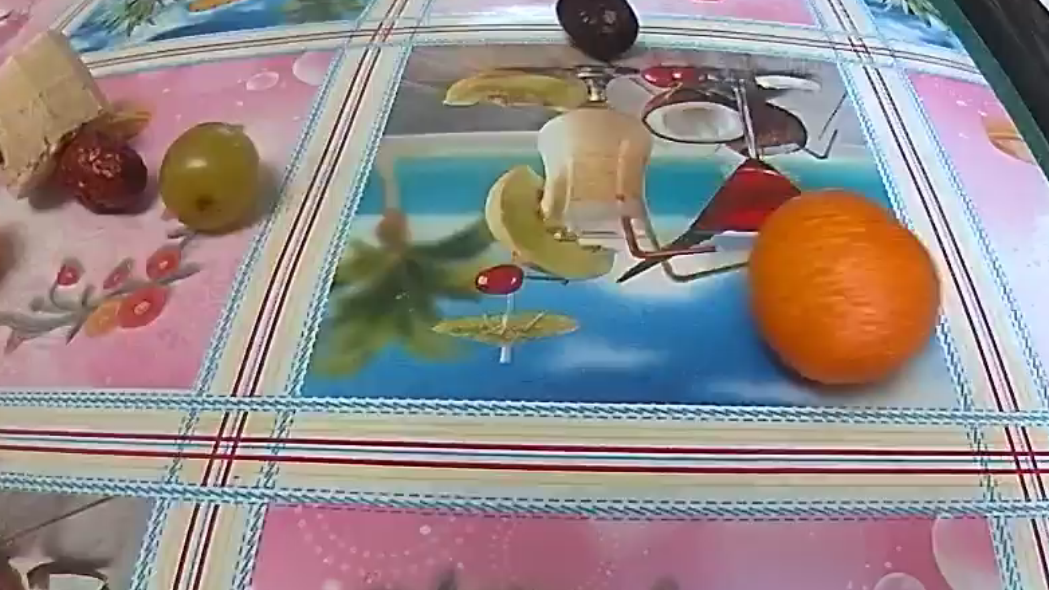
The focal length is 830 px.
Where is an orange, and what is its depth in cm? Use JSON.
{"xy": [843, 287], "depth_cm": 12.4}
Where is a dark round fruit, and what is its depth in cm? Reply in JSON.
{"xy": [597, 14], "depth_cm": 20.5}
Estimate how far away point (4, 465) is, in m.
0.135
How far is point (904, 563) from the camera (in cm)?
12.5
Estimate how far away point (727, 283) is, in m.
0.162
